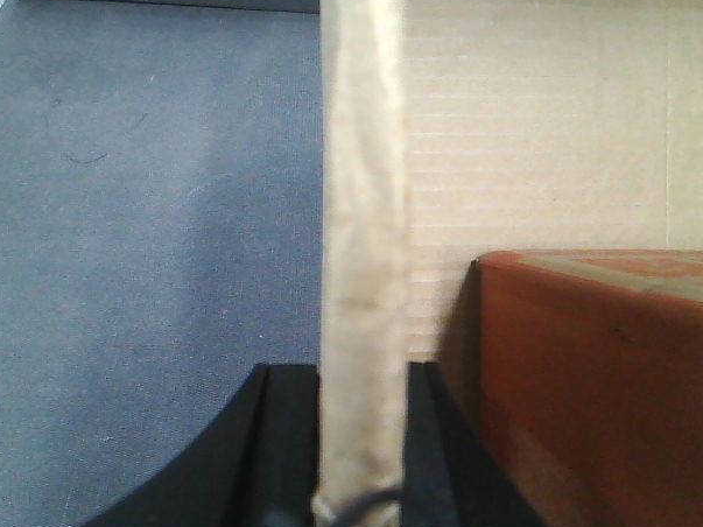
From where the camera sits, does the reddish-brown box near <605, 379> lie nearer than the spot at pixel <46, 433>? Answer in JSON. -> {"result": true}
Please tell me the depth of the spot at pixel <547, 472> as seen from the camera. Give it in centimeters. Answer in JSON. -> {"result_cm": 18.9}
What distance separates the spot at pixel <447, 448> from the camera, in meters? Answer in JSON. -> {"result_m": 0.083}
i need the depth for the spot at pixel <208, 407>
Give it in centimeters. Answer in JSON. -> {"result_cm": 49.0}
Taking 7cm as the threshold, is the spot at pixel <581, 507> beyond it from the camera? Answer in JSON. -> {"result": true}
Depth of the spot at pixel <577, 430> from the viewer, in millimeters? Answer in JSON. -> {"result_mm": 170}
